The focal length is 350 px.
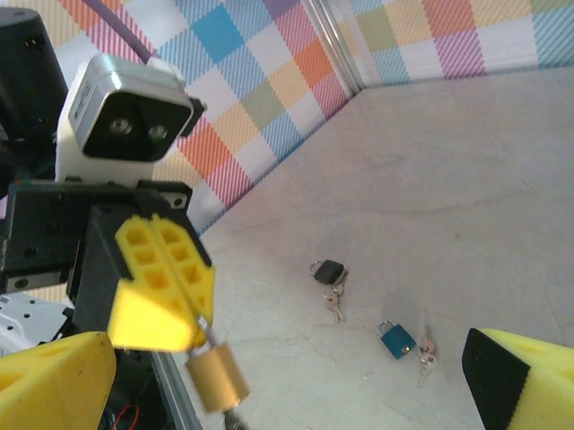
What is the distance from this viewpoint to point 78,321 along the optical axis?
170 mm

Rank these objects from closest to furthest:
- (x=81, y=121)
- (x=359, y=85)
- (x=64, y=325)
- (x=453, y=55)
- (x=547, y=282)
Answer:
(x=81, y=121), (x=547, y=282), (x=64, y=325), (x=453, y=55), (x=359, y=85)

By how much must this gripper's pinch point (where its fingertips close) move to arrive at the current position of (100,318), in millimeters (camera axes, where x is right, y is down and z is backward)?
(-83, 10, -63)

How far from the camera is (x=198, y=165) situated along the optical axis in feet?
2.554

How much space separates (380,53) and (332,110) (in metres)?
0.183

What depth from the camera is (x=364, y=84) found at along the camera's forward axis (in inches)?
35.76

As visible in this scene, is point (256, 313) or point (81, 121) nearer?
point (81, 121)

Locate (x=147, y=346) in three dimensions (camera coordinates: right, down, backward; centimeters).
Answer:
(-5.9, 5.6, -15.2)

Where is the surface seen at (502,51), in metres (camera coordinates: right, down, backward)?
(0.376, -0.282, -0.596)

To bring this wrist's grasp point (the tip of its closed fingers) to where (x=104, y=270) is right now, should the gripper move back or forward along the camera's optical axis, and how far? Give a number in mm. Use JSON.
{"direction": "forward", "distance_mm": 58}

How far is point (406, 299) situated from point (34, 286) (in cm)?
32.8

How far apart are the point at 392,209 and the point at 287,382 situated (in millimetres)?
267

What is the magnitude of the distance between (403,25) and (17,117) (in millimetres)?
726

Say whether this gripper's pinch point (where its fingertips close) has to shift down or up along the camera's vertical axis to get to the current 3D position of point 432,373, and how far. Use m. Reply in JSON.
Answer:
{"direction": "down", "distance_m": 0.102}

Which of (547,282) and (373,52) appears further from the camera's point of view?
(373,52)

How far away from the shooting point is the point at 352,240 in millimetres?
490

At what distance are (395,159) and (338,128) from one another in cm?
24.5

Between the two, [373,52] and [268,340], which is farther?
[373,52]

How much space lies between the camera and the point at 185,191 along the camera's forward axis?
227 millimetres

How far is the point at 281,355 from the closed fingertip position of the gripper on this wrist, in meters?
0.340

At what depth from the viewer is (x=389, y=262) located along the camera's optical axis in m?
0.425

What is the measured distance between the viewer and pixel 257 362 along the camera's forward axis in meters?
0.418

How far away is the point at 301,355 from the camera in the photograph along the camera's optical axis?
393 millimetres

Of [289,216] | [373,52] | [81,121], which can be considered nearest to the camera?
[81,121]

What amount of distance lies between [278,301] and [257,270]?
0.290ft

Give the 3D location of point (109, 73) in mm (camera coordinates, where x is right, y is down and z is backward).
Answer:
(-69, -57, -139)

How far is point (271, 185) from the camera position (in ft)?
2.482
